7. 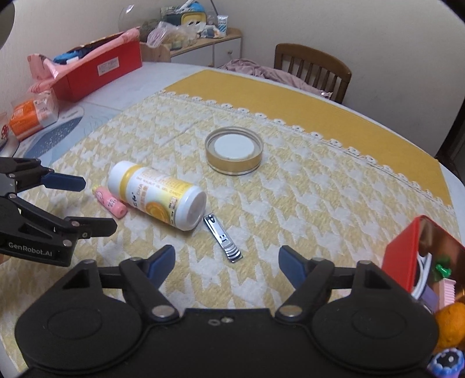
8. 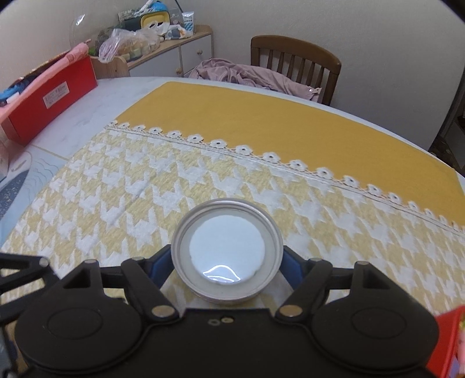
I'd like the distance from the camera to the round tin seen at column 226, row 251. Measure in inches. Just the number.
5.0
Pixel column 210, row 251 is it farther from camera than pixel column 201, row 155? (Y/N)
N
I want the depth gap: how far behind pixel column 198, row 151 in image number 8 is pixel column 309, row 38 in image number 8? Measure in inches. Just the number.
17.6
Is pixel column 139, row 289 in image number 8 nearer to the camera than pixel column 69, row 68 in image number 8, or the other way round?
pixel column 139, row 289 in image number 8
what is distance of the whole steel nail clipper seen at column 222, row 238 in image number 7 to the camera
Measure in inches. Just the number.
8.3
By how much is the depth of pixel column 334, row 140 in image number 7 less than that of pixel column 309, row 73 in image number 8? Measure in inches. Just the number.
17.3
